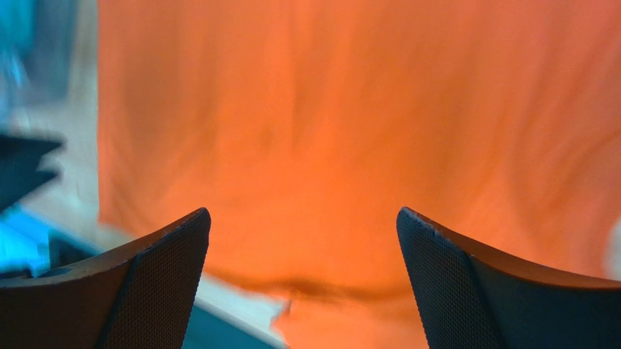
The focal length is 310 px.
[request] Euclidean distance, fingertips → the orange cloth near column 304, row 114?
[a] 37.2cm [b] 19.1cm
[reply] b
